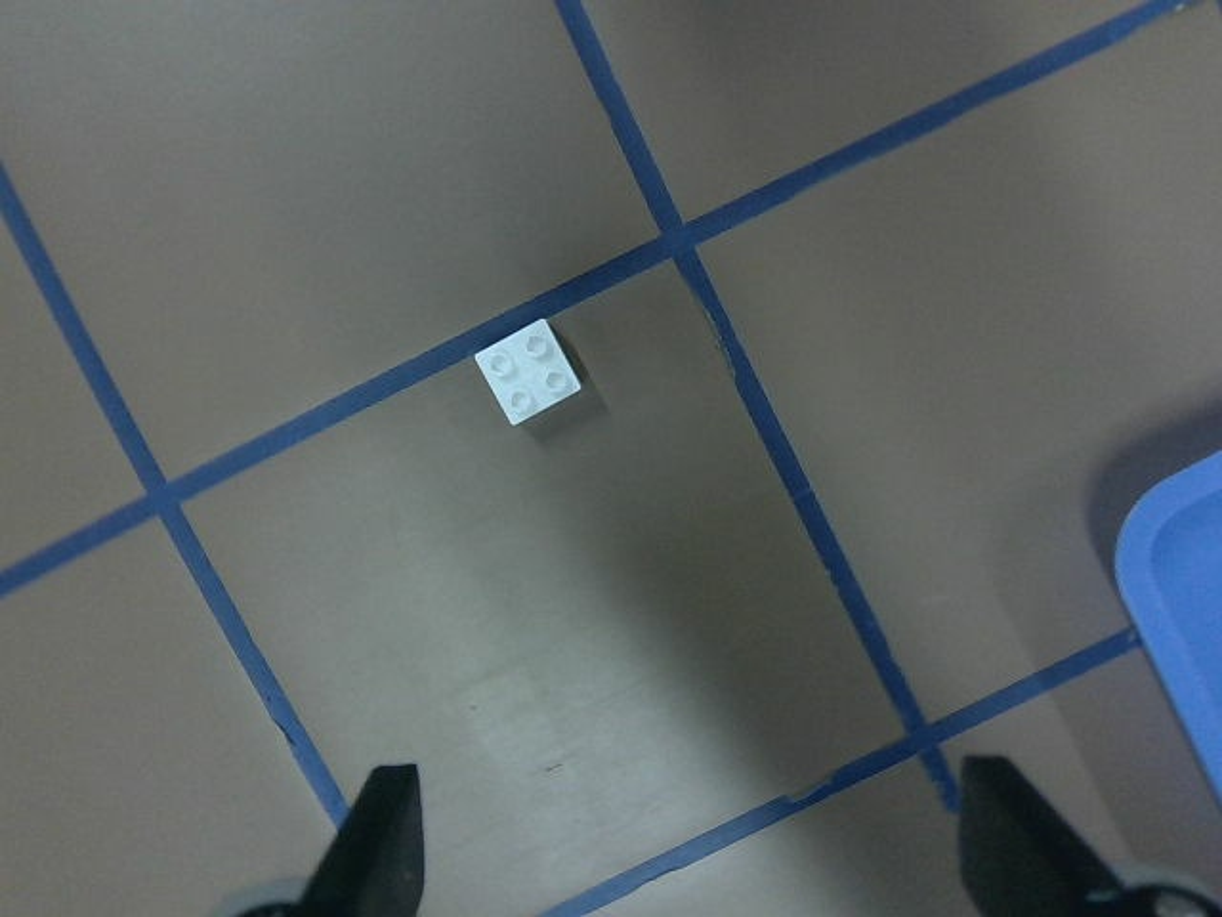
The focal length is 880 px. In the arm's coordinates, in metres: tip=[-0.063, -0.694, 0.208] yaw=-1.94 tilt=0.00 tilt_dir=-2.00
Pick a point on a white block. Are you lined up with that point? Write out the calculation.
White block: at (529, 373)
Going straight down, the gripper lands at: (644, 541)
Gap right in the picture ≈ -0.046 m
Gap up in the picture ≈ 0.072 m
Picture right, in the arm's axes = (cos(yaw), sin(yaw)) = (cos(-1.94), sin(-1.94)) = (-0.361, -0.933)
Picture up, in the arm's axes = (-sin(yaw), cos(yaw)) = (0.933, -0.361)
Move = gap right × picture right + gap up × picture up = -0.046 × (-0.361, -0.933) + 0.072 × (0.933, -0.361) = (0.084, 0.017) m
New position = tip + move = (-0.063, -0.694) + (0.084, 0.017) = (0.021, -0.677) m
Distance to move = √(0.084² + 0.017²) = 0.086 m
Lined up (within 0.02 m)? 0.086 ≥ 0.02, so no
